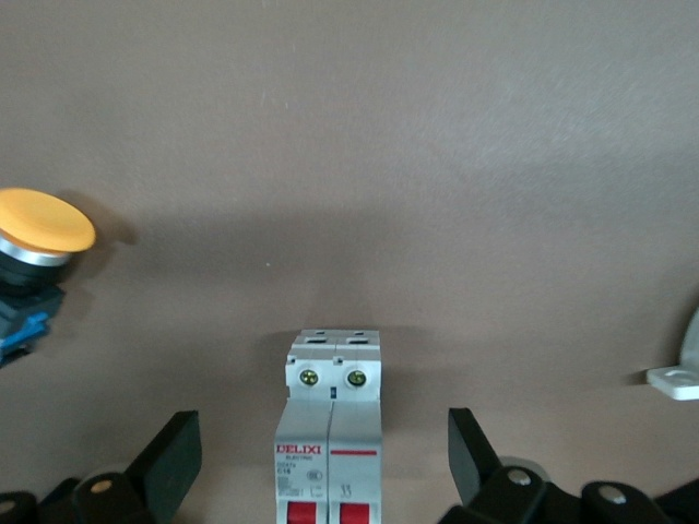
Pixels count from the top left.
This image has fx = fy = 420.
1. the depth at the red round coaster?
I can't answer that: there isn't a red round coaster in the photo.
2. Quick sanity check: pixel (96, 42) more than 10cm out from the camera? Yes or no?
yes
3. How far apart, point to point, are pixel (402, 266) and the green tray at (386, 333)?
There isn't a green tray in this view.
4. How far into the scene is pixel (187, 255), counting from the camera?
I'd estimate 19.2cm.
